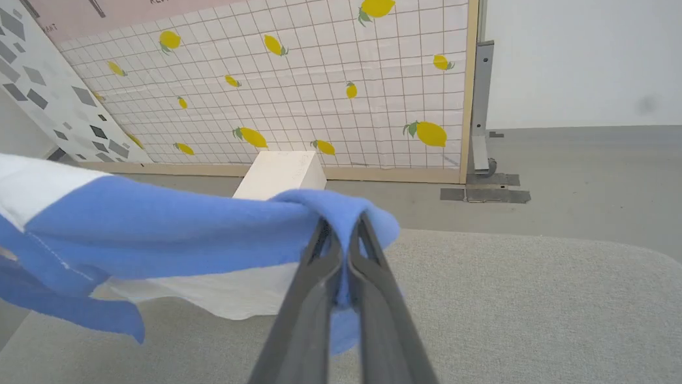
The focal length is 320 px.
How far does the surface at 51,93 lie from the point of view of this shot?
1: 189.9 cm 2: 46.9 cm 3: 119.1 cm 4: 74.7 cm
3
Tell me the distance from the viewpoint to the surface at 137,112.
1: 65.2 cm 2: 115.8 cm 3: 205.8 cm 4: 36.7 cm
2
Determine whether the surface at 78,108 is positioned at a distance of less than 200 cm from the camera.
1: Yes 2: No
1
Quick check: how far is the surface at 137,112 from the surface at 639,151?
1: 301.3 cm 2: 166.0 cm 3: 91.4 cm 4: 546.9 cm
2
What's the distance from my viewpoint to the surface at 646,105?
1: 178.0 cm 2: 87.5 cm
2
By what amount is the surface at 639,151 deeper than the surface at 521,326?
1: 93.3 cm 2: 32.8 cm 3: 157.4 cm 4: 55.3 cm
4
